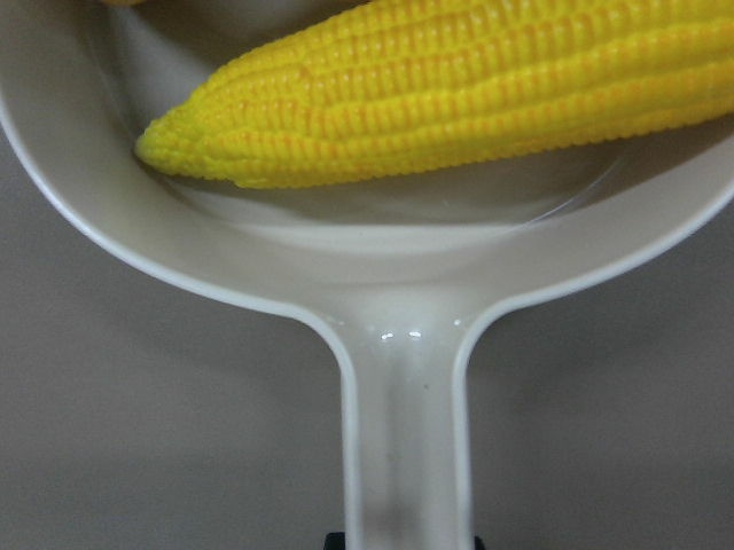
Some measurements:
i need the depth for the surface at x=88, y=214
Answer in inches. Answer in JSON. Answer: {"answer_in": 5.4}
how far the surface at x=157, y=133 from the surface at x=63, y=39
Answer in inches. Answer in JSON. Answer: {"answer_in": 1.6}
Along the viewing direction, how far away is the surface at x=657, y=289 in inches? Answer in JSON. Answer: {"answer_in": 7.3}
